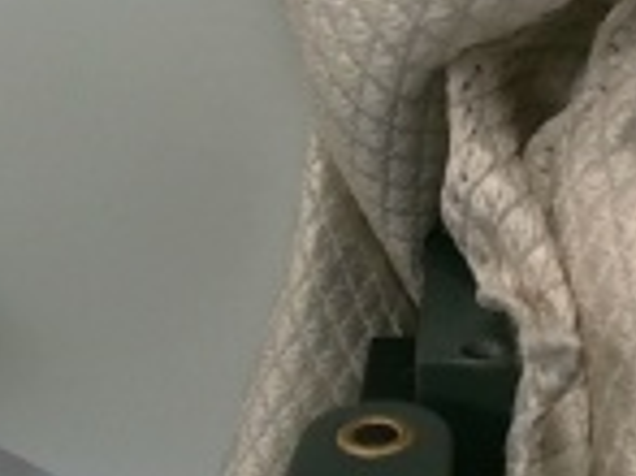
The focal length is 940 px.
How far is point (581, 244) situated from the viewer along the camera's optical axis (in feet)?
0.266

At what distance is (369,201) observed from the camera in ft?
0.317

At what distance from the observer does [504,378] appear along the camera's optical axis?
2.98 inches

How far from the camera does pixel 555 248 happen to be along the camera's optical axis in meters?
0.084

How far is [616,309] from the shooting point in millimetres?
77

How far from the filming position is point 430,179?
0.094 metres

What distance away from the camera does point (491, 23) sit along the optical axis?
0.273ft

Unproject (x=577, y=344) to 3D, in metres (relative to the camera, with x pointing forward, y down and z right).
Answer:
(0.078, 0.009, 0.022)

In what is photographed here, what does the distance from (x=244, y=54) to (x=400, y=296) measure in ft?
0.107

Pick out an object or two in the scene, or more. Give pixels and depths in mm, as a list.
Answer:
- bunched beige waffle-weave cloth [594,88]: 83 mm

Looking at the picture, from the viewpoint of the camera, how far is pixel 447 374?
3.00 inches

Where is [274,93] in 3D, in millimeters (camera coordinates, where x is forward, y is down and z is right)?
(105, -16, -4)
